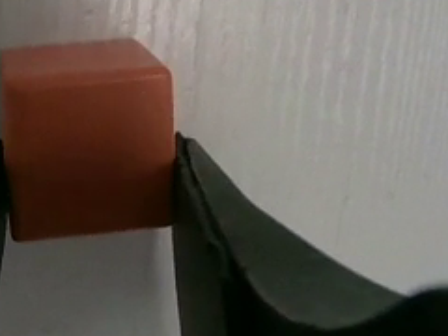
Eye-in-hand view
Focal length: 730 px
The span of the small orange cube at pixel <86, 122> from edge to edge is 3 cm.
The small orange cube at pixel <86, 122> has a depth from the camera of 13 cm.
